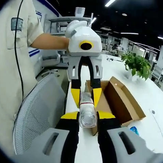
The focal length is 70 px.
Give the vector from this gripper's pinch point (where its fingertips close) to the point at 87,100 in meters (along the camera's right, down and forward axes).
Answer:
(-0.011, -0.015, 0.017)

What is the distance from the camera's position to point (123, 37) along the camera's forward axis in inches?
184.20

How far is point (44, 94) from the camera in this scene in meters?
0.268

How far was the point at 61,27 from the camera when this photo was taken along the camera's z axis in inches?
110.28

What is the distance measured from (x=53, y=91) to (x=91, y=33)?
29.8 cm

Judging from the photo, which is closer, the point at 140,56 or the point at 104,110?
the point at 104,110

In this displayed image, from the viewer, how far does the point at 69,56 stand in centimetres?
17.1

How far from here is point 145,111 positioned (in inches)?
11.94

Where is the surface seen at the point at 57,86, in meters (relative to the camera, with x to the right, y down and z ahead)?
(-0.127, 0.028, 0.359)

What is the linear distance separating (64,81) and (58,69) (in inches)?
30.49

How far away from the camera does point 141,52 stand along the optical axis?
4104mm

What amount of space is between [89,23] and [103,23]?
134.15 inches

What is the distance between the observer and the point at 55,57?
1.977 meters

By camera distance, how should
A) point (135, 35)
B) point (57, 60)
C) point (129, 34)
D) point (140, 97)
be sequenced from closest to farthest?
1. point (140, 97)
2. point (57, 60)
3. point (135, 35)
4. point (129, 34)

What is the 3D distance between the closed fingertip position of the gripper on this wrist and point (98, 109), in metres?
0.251

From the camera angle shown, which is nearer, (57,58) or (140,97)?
(140,97)

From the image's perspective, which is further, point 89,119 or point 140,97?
point 140,97

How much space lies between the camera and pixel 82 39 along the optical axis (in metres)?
0.117

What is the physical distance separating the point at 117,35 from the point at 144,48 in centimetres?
272.6

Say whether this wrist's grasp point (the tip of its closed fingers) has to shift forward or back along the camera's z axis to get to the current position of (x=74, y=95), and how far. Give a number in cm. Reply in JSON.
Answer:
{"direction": "forward", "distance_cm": 3.3}

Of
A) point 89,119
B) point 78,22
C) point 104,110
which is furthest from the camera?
point 104,110

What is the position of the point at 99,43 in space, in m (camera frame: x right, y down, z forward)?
(0.034, -0.076, 0.125)

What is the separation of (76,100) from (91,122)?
7.3 cm

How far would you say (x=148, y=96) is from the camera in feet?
1.383

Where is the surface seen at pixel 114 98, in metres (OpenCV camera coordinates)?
(0.180, 0.094, 0.355)

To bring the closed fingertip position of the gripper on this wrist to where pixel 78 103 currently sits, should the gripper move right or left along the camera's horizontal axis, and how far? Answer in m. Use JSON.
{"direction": "left", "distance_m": 0.029}

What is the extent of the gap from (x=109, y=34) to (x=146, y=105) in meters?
6.954
